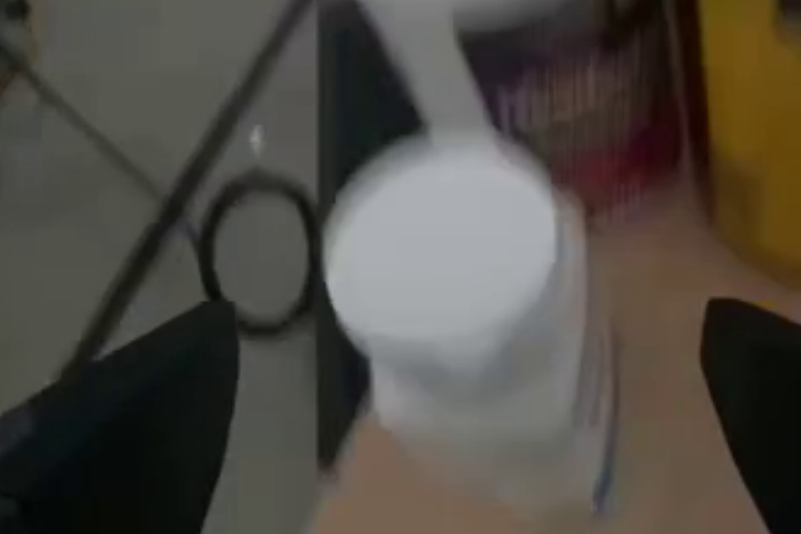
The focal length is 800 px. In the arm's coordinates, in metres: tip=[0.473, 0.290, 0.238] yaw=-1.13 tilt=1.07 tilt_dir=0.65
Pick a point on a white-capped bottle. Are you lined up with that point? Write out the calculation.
White-capped bottle: at (454, 304)
Going straight down, the gripper lands at: (498, 375)
Offset right in the image: about -0.004 m
Offset up in the image: about 0.008 m
Image right, in the arm's axes = (cos(yaw), sin(yaw)) = (cos(-1.13), sin(-1.13)) = (0.427, -0.904)
Image up, in the arm's axes = (-sin(yaw), cos(yaw)) = (0.904, 0.427)
Move = offset right * image right + offset up * image up = -0.004 * (0.427, -0.904) + 0.008 * (0.904, 0.427) = (0.006, 0.007) m
Goal = tip + move = (0.473, 0.290) + (0.006, 0.007) = (0.479, 0.297) m
Distance to move = sqrt(0.006^2 + 0.007^2) = 0.009 m
Lined up (within 0.02 m)? 0.009 < 0.02, so yes
